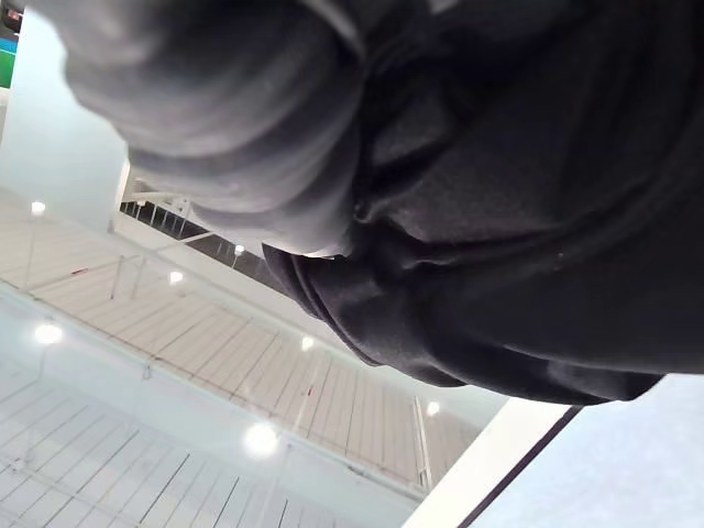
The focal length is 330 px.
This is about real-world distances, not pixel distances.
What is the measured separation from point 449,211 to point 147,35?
57 mm

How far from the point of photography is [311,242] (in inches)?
3.42

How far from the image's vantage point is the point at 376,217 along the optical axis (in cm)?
8.6

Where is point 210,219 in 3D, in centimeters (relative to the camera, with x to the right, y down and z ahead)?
(-3.2, -1.4, 8.0)

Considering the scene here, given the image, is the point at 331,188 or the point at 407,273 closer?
the point at 331,188

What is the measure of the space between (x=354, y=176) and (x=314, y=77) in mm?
29

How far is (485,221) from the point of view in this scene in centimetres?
6.7

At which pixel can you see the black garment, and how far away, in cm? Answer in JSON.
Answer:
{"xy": [517, 197], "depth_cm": 5.7}

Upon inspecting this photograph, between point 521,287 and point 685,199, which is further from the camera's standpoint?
point 521,287

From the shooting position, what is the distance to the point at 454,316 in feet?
0.290

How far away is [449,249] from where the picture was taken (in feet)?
0.268

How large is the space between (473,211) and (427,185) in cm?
1.1

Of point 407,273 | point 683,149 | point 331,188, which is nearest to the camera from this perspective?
point 683,149

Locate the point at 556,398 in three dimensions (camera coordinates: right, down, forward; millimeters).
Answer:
(63, 36, 98)

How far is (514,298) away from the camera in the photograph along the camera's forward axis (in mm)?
78

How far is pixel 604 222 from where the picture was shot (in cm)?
5.9

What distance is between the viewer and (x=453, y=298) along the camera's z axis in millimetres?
88

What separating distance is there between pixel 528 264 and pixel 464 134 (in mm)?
33
